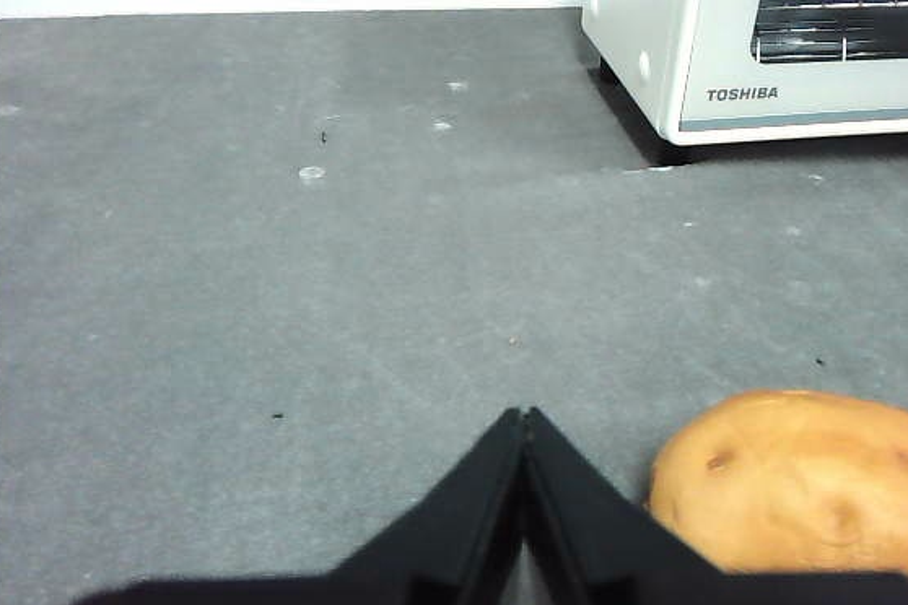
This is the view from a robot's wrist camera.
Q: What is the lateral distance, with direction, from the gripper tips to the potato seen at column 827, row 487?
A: About 7.8 cm right.
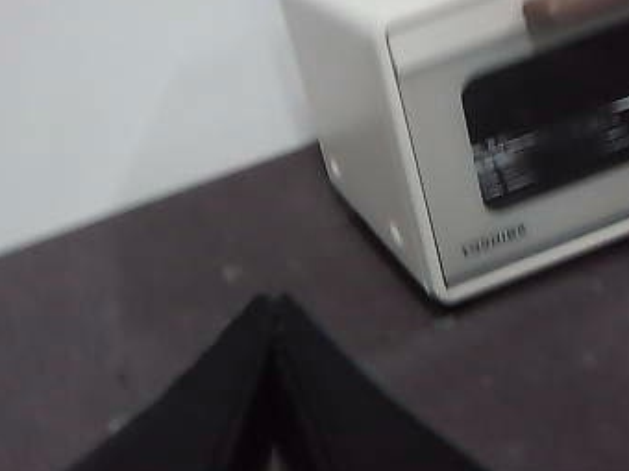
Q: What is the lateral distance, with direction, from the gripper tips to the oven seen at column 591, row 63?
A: About 17.6 cm right.
